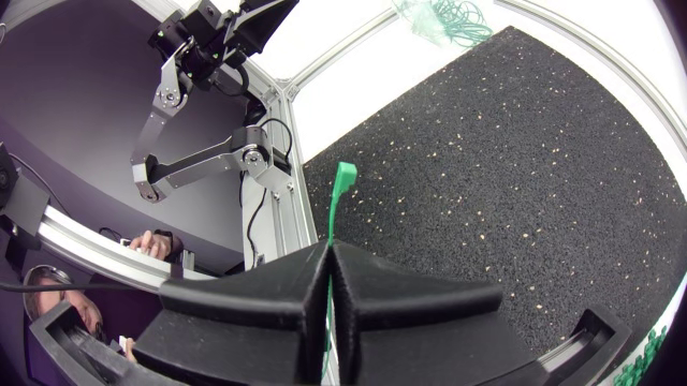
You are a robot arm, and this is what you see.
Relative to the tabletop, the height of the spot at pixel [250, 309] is 29.0 centimeters.
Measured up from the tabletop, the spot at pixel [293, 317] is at 28.5 centimeters.
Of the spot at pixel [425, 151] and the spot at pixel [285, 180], the spot at pixel [285, 180] is higher.
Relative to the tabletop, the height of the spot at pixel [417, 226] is 0.0 centimeters.
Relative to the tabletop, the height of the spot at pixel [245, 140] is 16.0 centimeters.
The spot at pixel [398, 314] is 27.4 centimeters above the tabletop.
